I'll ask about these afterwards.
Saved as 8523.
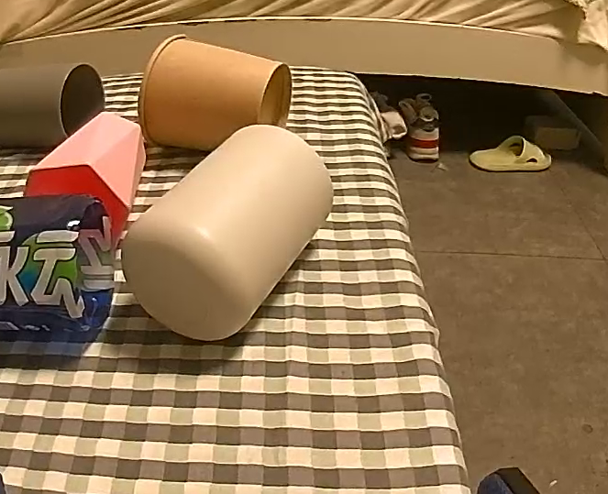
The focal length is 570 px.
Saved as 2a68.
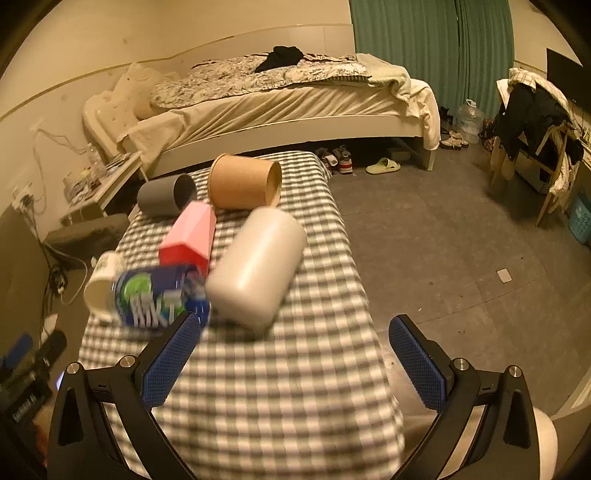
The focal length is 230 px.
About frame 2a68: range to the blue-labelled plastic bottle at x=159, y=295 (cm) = 17.6
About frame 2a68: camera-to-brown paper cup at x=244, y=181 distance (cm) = 28.8
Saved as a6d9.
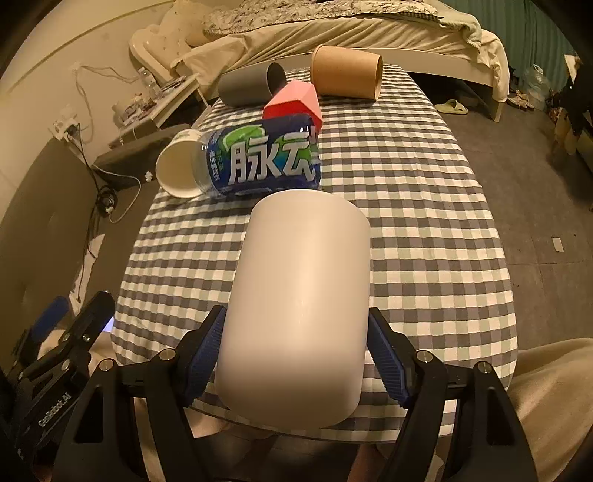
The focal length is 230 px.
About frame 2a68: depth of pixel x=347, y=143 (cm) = 143.5
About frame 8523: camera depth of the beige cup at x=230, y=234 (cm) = 23.9
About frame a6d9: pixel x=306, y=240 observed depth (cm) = 9.5
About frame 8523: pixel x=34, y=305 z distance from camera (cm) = 23.3
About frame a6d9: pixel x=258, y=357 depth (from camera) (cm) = 7.9
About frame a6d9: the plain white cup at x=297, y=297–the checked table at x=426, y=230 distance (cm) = 13.1
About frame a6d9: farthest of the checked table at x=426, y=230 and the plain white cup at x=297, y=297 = checked table
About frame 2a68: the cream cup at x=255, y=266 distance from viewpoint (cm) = 18.6
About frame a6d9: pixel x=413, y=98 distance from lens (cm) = 25.0
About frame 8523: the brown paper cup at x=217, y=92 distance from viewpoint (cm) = 36.7
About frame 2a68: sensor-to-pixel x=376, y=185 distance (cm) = 121.6
